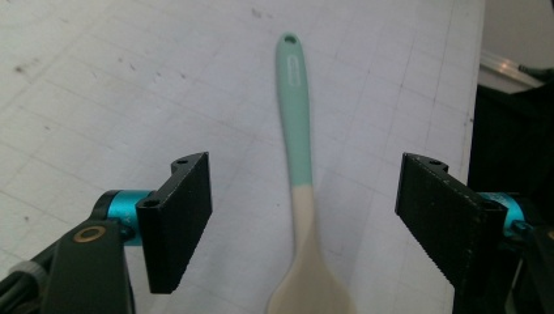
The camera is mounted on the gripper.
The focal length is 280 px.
(1) The spatula at x=310, y=292 from the green handle at x=292, y=68, distance (centimetres)?
Solution: 13.0 centimetres
(2) Tell me how wide the green handle is. [centimetres]
Solution: 1.6 centimetres
(3) Can you tell how far the spatula is from the camera (centimetres)?
Solution: 12.9 centimetres
